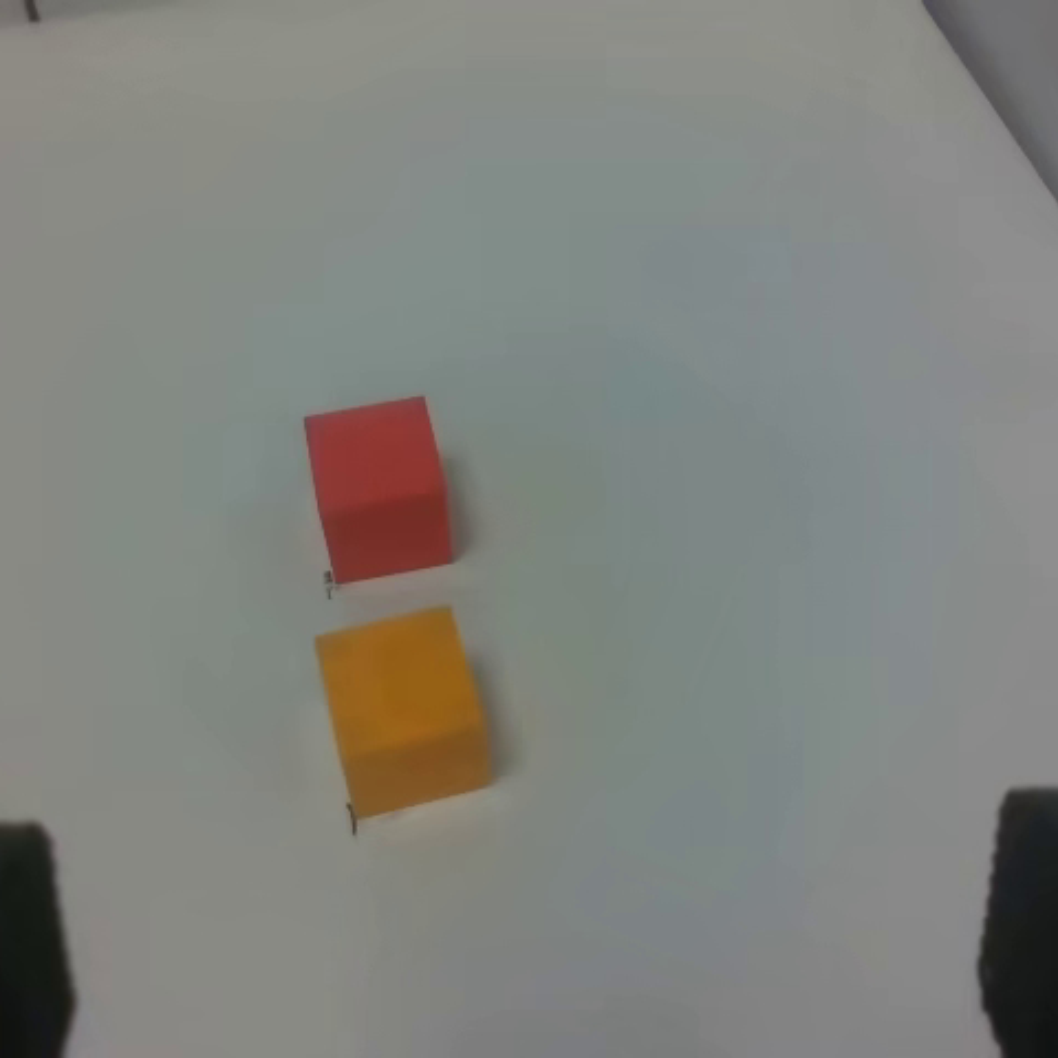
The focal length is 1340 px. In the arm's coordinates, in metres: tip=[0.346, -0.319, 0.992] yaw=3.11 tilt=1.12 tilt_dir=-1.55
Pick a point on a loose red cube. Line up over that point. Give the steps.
Loose red cube: pixel (380, 488)
Going straight down, the gripper lands: below the picture
Gap right in the picture ≈ -0.040 m
Gap up in the picture ≈ 0.229 m
Picture right, in the arm's axes = (cos(yaw), sin(yaw)) = (cos(3.11), sin(3.11)) = (-1.000, 0.032)
Picture up, in the arm's axes = (-sin(yaw), cos(yaw)) = (-0.032, -1.000)
Move = gap right × picture right + gap up × picture up = -0.040 × (-1.000, 0.032) + 0.229 × (-0.032, -1.000) = (0.033, -0.230) m
New position = tip + move = (0.346, -0.319) + (0.033, -0.230) = (0.379, -0.549) m
Length of the move = √(0.033² + (-0.230)²) = 0.232 m
Lined up already (within 0.02 m)? 0.232 ≥ 0.02, so no
